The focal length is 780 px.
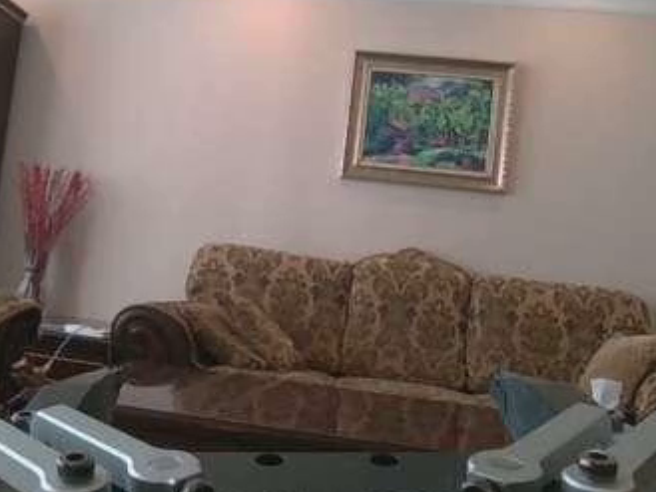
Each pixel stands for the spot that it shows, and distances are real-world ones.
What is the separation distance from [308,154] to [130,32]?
1149 mm

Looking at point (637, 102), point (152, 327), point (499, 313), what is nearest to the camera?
point (152, 327)

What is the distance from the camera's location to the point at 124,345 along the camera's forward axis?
295.3 centimetres

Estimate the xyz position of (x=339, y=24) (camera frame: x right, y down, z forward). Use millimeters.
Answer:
(56, -1122, 3912)

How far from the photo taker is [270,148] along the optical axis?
389.5 centimetres

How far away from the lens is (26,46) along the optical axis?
4018mm

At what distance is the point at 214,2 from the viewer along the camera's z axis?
3.963m

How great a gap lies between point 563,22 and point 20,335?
2.886 metres

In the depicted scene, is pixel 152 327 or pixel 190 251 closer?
pixel 152 327

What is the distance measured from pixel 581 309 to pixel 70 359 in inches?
84.21

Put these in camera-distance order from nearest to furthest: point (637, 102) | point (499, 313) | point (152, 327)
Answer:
point (152, 327) < point (499, 313) < point (637, 102)

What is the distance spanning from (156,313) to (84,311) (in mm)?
1134

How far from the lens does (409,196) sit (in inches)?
151.13

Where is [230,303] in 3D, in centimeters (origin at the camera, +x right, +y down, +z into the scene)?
(-39.3, 22.8, 310.5)

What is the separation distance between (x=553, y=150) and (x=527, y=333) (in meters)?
0.942

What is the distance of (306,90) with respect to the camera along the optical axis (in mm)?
3902

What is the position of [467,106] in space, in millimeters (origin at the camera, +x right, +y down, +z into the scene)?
(674, -684, 3835)

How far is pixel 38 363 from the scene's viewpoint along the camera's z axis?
302.0cm

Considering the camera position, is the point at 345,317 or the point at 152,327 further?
the point at 345,317

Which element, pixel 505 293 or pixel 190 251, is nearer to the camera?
pixel 505 293

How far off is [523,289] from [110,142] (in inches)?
84.79

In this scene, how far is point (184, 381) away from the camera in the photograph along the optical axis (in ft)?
7.303

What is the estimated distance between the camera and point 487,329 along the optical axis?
3458mm
